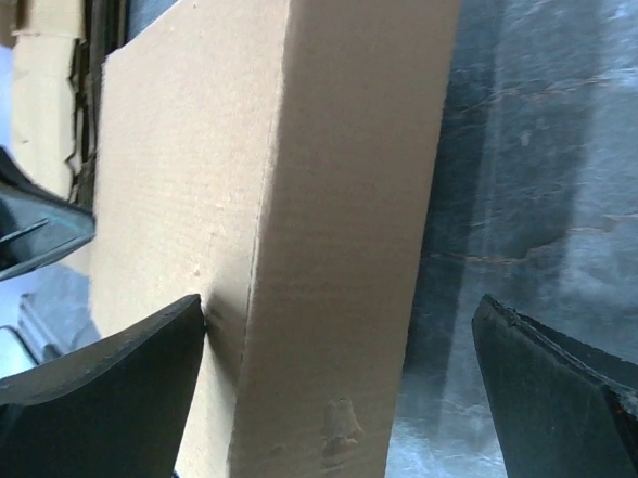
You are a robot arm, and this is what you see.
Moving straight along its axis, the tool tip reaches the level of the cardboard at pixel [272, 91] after 0.025 m.
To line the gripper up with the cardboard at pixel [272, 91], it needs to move 0.016 m left.
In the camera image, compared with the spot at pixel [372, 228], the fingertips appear lower.
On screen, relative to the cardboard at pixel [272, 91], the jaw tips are lower.
